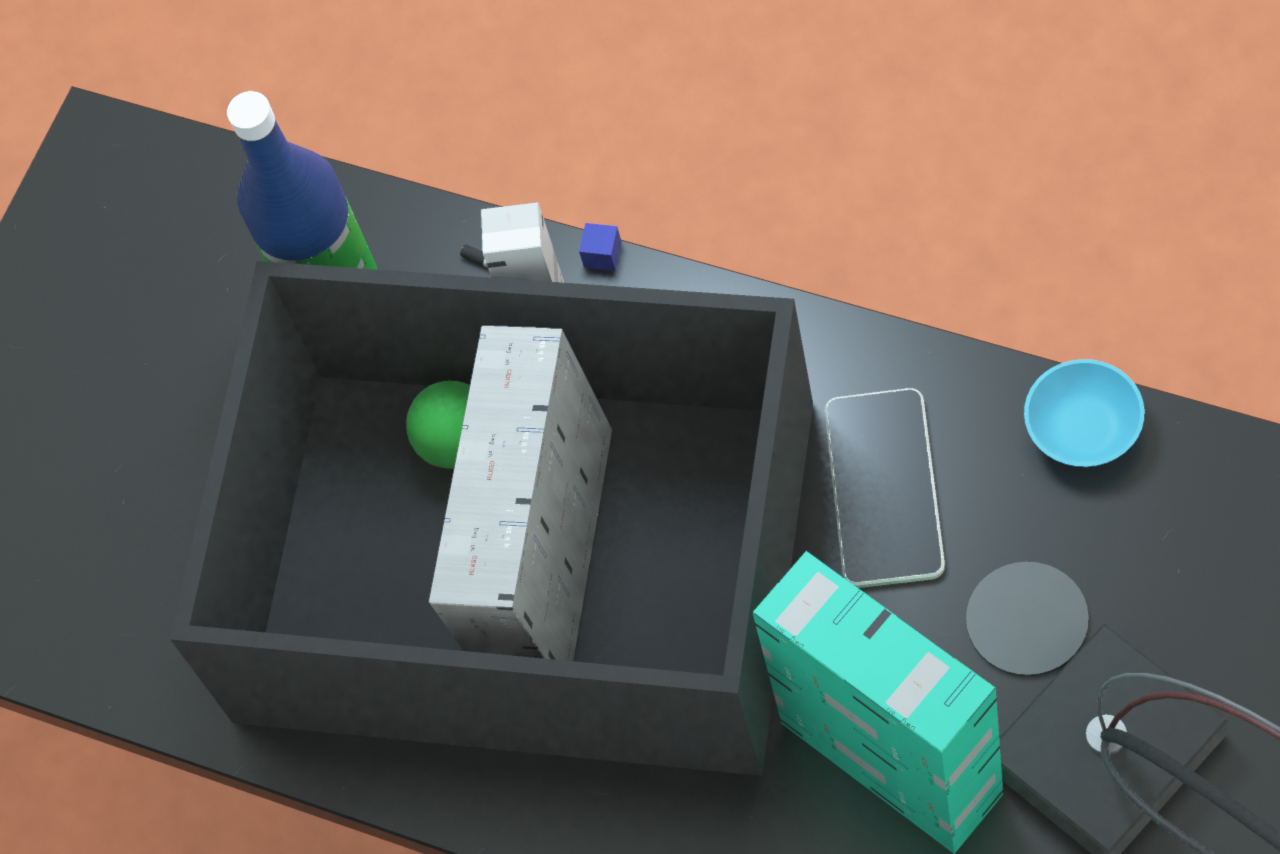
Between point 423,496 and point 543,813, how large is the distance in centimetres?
27.4

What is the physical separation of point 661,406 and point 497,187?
1032mm

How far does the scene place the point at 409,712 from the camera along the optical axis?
2.119 m

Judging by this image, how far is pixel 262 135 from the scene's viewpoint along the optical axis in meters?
2.082

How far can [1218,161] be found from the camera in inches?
123.93

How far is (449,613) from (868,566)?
0.329 metres

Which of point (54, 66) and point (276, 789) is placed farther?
point (54, 66)

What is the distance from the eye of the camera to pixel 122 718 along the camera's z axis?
87.26 inches

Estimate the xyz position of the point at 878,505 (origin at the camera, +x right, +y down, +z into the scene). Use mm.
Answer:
(178, 58, 2201)

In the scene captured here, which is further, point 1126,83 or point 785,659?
point 1126,83

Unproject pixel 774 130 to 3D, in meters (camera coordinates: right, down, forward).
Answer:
(0.147, -0.325, 3.238)

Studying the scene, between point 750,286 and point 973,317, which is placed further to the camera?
point 973,317

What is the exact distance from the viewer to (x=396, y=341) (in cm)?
223.7

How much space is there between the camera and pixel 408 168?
3.280 m

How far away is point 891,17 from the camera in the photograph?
328.1 cm

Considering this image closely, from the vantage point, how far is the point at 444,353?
7.361 feet

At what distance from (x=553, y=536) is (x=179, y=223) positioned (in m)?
0.488
